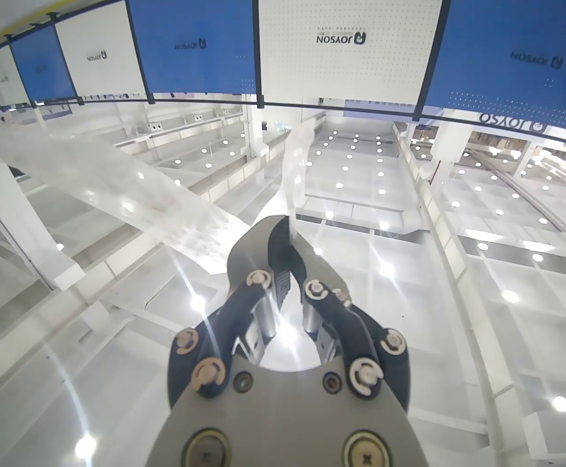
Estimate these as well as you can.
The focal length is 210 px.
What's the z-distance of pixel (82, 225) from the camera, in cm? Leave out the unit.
488.7
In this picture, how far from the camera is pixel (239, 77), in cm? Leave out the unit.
198.1
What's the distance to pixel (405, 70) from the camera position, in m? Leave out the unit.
1.600
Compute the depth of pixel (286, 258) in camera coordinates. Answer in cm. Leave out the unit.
11.7
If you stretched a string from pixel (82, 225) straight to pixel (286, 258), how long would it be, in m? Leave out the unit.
6.947
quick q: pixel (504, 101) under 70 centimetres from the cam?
no
